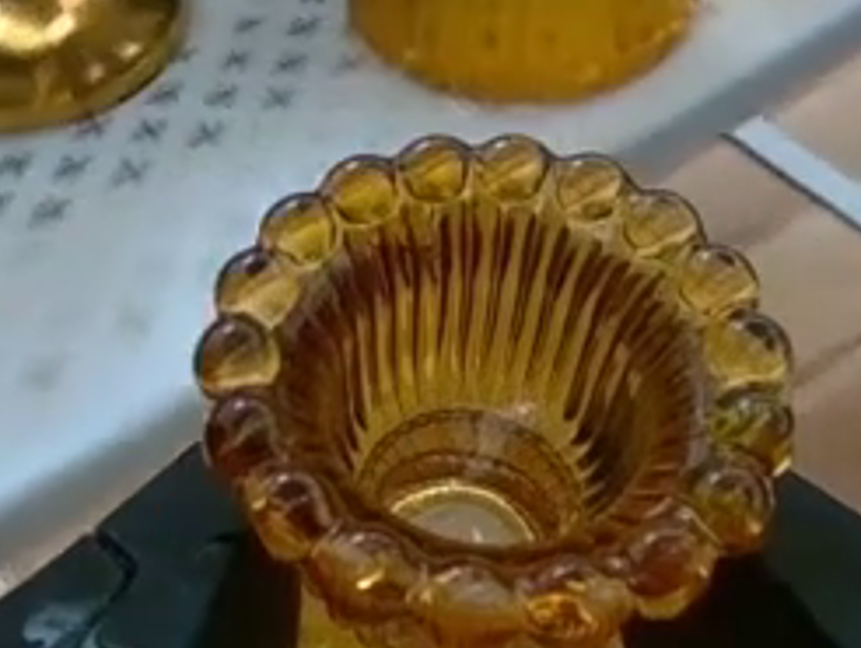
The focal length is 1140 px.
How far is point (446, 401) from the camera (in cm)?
9.8
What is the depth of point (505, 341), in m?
0.094
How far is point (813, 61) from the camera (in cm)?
22.2
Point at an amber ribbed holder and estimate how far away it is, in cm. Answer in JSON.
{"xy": [495, 362], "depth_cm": 9.5}
